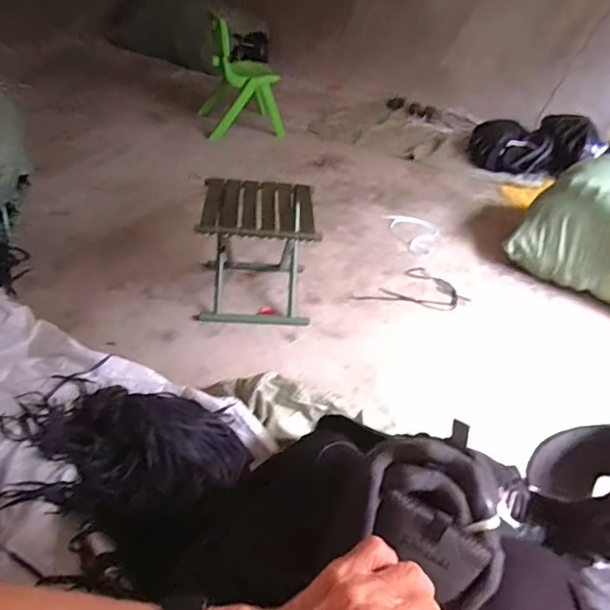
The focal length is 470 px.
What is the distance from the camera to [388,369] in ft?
4.025

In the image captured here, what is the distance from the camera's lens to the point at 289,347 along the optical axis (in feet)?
4.191

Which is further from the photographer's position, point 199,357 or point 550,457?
point 199,357

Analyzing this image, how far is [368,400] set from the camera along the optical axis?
42.19 inches

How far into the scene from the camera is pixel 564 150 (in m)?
2.263

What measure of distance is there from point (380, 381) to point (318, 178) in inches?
44.69

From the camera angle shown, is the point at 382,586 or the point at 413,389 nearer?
the point at 382,586

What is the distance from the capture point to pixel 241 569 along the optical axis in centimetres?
44.6

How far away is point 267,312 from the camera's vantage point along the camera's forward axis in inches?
54.09

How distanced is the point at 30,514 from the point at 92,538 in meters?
0.131

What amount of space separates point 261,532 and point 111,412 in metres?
0.617

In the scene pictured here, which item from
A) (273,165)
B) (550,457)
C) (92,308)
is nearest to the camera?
(550,457)

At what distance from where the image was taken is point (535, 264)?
160.8 cm

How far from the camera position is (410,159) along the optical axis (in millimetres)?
2354

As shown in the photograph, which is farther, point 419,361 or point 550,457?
point 419,361

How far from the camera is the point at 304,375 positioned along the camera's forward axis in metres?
1.200

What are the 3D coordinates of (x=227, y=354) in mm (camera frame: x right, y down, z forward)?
(-200, 127, 1215)

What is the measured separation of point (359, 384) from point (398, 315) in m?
0.311

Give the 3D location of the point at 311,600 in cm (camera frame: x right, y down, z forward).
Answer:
(0.4, 17.9, 29.0)

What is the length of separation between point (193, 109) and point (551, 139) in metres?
1.819

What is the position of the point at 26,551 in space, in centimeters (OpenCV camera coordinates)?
(-46.3, 40.9, 77.8)

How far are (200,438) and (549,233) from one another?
1297 mm

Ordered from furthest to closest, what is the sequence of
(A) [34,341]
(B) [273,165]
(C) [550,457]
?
(B) [273,165] > (A) [34,341] > (C) [550,457]
